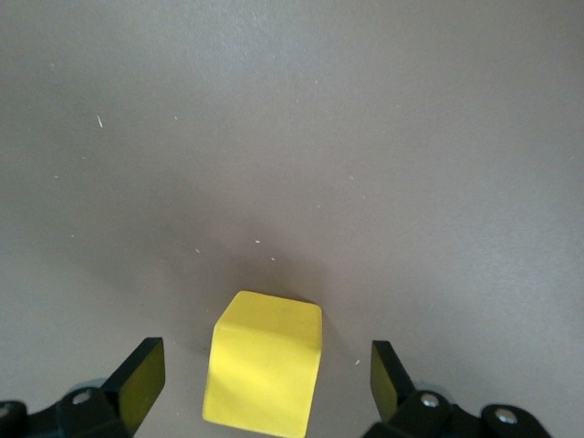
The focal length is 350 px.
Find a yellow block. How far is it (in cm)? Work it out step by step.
Position in the image: (265, 370)
Edges: (210, 353), (317, 374)
Apparent size = √((317 - 210)² + (374 - 353)²) = 109 px
Physical size ≈ 4.7 cm
Depth = focal length · physical size / apparent size = 350 · 4.7 / 109 = 15.1 cm
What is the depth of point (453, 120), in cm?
18.2
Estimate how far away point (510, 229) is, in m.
0.19
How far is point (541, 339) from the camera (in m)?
0.20
